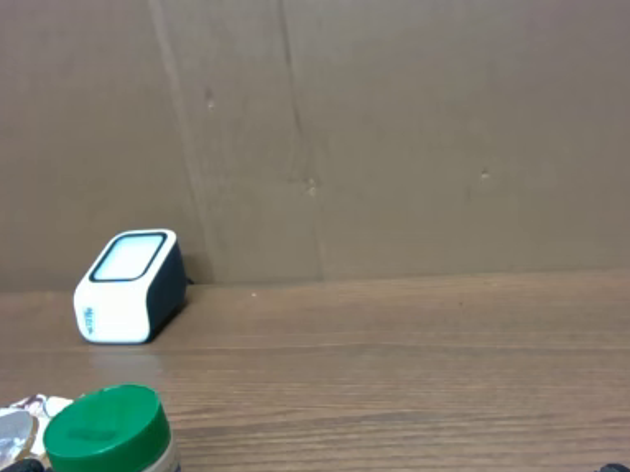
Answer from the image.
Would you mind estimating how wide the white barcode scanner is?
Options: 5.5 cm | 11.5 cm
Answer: 11.5 cm
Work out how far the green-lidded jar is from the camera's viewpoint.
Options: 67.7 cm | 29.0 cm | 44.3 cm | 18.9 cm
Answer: 29.0 cm
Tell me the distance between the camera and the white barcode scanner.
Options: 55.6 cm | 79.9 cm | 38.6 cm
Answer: 55.6 cm
